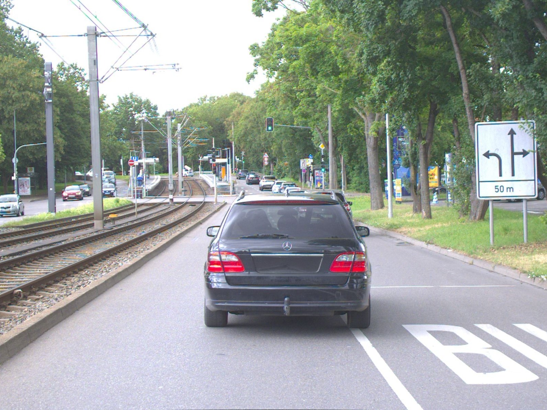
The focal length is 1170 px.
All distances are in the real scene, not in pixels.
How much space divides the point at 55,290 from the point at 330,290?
21.2 feet

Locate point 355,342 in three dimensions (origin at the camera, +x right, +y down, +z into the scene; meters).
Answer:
(0.83, 1.40, 12.01)

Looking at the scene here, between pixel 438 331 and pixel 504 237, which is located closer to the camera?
pixel 438 331

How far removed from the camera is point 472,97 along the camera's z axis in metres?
33.0

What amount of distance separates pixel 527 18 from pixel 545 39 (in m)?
4.21

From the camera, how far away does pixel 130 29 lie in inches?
1682

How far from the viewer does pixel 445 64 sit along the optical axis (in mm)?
34697

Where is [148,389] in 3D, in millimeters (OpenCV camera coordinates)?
(-966, 1419, 9064)

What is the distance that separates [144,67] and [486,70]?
15.7 meters

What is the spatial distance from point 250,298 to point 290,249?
629 millimetres

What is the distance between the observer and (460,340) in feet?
39.3

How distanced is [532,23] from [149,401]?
1650cm

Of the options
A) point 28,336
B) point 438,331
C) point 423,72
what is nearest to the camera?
point 28,336

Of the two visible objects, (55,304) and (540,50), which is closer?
(55,304)

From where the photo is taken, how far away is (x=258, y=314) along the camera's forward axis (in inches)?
452

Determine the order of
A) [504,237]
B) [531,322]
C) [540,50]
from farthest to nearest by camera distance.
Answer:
[504,237] → [540,50] → [531,322]

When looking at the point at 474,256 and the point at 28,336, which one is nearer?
the point at 28,336

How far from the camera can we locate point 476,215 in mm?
36259

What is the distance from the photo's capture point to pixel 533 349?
37.3ft

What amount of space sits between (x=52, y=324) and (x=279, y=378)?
3.59 m

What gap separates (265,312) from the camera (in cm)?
1150

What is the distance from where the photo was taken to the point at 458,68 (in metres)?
35.5

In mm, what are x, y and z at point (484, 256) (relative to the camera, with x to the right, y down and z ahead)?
(4259, 1032, 23724)
